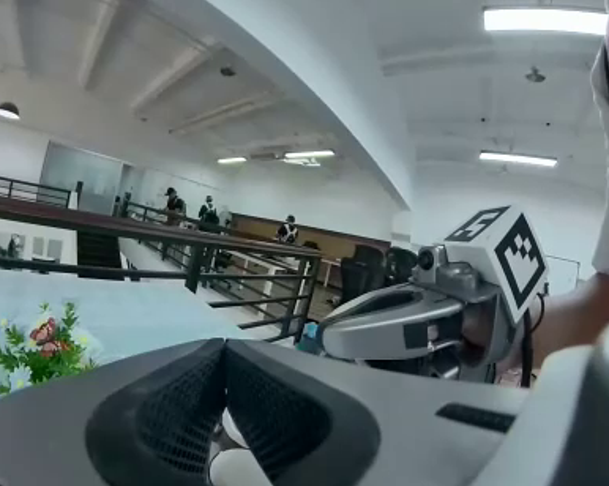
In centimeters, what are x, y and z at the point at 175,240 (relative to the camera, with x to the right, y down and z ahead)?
(-59.5, -0.4, 100.6)

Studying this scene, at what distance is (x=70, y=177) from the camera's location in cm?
397.6

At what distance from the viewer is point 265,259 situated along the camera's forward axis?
9.876ft

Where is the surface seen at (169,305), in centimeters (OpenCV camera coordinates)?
(-44.9, 22.7, 72.0)

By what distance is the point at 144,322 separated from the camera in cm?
54.4

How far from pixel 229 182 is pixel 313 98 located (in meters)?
4.890

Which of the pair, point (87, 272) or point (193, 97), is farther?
point (193, 97)

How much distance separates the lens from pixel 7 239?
2643 mm

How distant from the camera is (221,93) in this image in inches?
158.08

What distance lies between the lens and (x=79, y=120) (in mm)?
3555

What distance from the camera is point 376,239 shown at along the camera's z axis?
537.7 cm

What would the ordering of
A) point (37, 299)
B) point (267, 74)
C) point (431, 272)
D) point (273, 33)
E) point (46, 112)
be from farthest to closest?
point (46, 112)
point (267, 74)
point (273, 33)
point (37, 299)
point (431, 272)

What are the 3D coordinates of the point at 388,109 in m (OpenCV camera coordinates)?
(1.284, -1.825, 3.197)

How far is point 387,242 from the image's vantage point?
17.408 feet

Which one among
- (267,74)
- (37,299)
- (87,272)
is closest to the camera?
(37,299)

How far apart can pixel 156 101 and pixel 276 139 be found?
9.982 feet

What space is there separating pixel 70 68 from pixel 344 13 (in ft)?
17.609

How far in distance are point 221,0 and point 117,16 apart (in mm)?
3065

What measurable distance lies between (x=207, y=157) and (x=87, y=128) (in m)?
3.254

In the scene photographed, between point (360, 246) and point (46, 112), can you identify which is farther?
point (46, 112)

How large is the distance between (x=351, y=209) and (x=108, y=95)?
6566 millimetres

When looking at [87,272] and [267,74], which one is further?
[267,74]

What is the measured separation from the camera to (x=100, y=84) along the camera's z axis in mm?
3354
